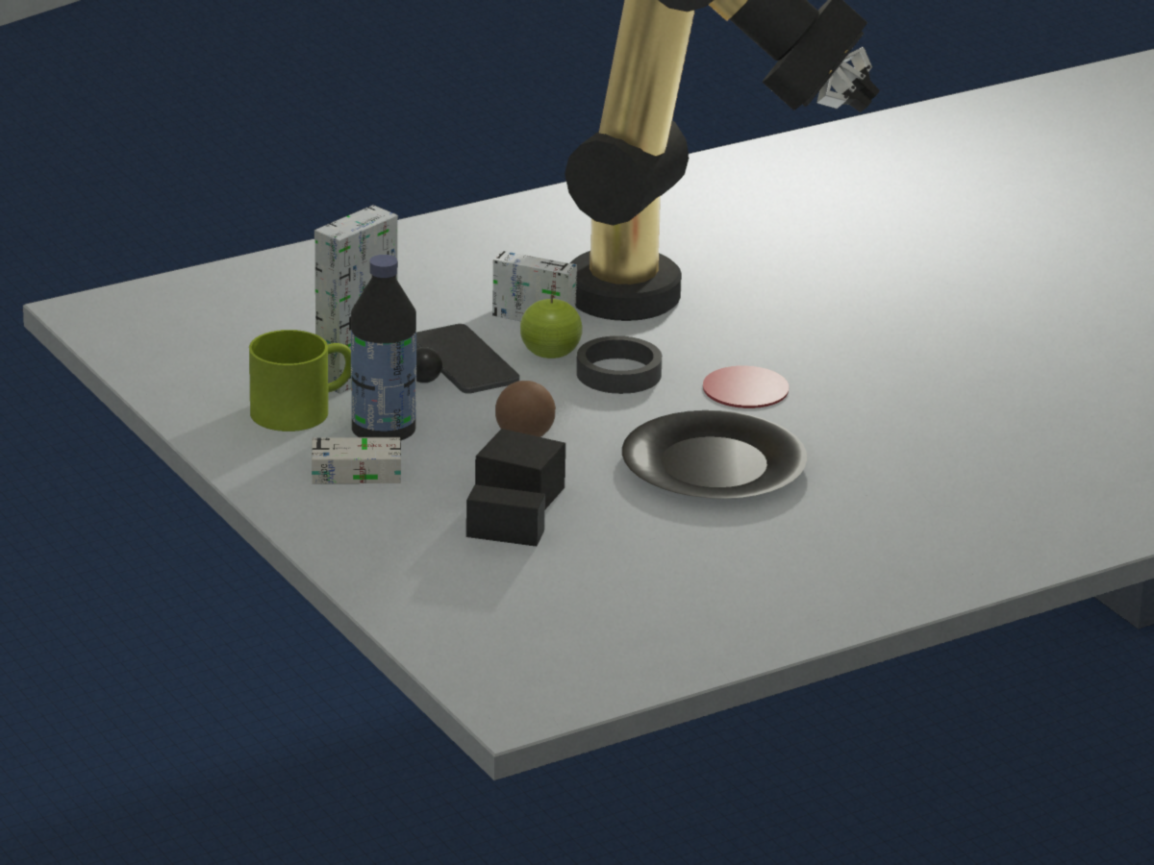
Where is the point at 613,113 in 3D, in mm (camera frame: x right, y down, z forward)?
(41, -359, 4349)

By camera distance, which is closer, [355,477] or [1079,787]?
[355,477]

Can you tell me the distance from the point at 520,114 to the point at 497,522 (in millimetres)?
3417

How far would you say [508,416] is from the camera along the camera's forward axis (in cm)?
413.6

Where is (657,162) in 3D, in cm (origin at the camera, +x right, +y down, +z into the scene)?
(9.1, -30.5, 437.0)

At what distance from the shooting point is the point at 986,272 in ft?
15.000

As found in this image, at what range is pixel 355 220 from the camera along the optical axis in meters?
4.214

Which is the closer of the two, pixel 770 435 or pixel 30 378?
pixel 770 435

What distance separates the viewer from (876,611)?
387.1 cm

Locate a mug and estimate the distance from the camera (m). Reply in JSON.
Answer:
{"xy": [291, 379], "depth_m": 4.149}

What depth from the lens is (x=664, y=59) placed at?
4298 millimetres

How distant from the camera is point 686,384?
4298mm

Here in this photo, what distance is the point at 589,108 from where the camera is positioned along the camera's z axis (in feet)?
24.110

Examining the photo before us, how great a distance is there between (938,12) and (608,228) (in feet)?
11.601

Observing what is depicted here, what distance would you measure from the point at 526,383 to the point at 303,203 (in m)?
2.847

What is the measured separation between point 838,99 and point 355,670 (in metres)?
1.628

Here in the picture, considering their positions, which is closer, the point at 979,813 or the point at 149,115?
the point at 979,813

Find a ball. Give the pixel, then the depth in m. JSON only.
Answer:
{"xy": [525, 408], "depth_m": 4.130}

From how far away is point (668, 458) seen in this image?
4.136 metres
